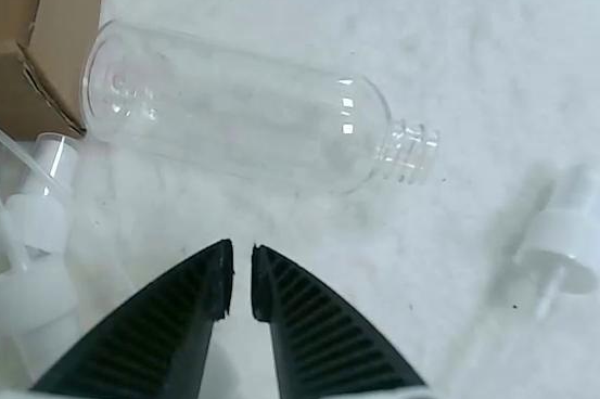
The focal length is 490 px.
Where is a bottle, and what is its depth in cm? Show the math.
Pixel: (177, 97)
Edges: (84, 75), (431, 158)
Size in pixels = √((431 - 84)² + (158 - 75)²) = 357 px
Actual size ≈ 13.4 cm
Distance = focal length × actual size / size in pixels = 490 × 13.4 / 357 = 18.4 cm
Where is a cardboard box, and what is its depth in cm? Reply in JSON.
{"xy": [10, 4], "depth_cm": 15.3}
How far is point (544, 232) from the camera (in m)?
0.16
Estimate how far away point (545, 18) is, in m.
0.20
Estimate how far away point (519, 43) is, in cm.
19.7
